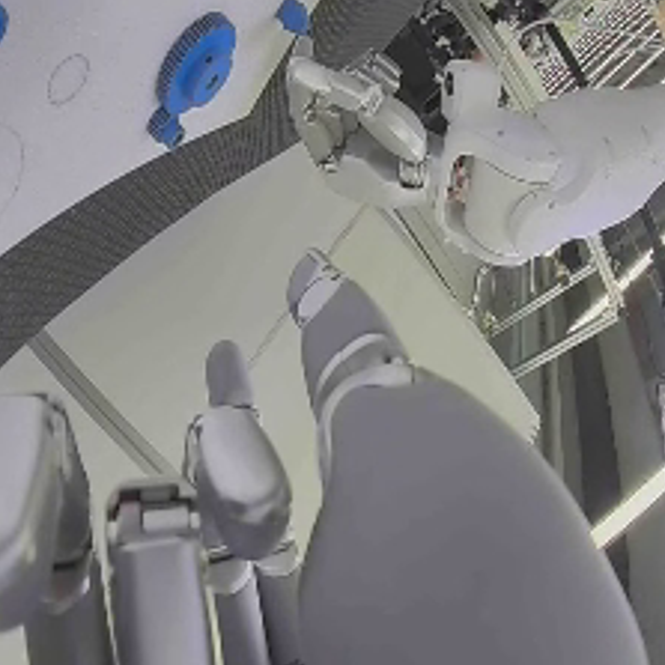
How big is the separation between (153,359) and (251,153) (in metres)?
0.637

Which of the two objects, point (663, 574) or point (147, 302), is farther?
point (663, 574)

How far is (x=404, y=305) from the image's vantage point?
59.20 inches

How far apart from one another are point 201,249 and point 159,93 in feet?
3.135

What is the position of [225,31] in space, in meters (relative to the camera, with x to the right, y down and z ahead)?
(-0.070, -0.162, 0.243)

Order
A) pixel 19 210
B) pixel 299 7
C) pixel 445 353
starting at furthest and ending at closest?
pixel 445 353 > pixel 299 7 > pixel 19 210

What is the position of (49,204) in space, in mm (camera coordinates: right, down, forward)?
(-180, -74, 223)

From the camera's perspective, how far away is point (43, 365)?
818 mm

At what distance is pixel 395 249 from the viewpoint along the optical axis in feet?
4.960

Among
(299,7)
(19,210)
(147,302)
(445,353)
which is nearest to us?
(19,210)

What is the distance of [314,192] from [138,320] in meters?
0.720

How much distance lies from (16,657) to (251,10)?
1340mm

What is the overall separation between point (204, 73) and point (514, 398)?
59.15 inches

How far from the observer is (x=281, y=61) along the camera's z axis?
393mm

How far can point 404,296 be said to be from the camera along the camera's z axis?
1.505 m

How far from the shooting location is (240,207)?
4.121 feet

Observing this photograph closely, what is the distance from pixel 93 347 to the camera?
92.1 cm

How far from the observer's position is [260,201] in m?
1.304

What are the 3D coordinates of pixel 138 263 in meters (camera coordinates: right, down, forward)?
(-0.518, -0.163, 1.027)

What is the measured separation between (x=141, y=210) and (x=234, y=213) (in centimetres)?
89.1

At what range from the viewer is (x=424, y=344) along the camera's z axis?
58.99 inches

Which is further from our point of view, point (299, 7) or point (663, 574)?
point (663, 574)
